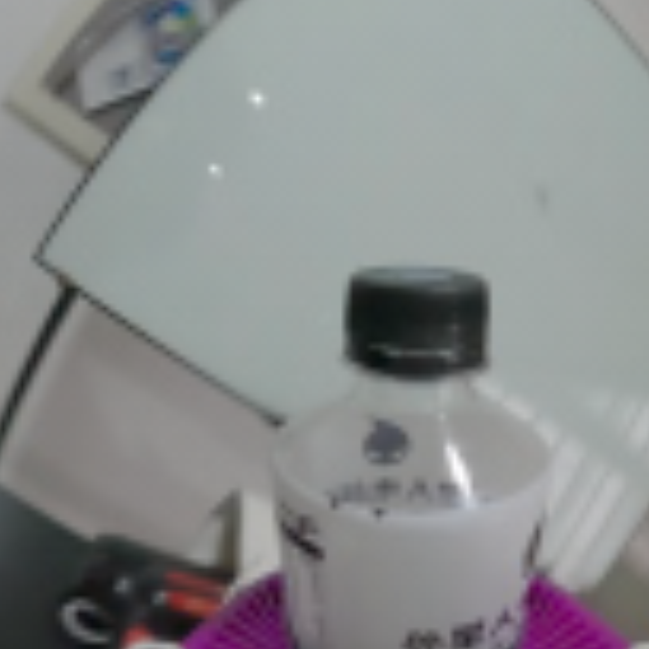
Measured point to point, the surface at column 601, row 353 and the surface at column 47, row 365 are 44 inches apart.
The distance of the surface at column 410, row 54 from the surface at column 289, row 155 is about 9 inches.
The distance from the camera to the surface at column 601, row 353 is 36 inches.
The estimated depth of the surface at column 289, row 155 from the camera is 28 inches.
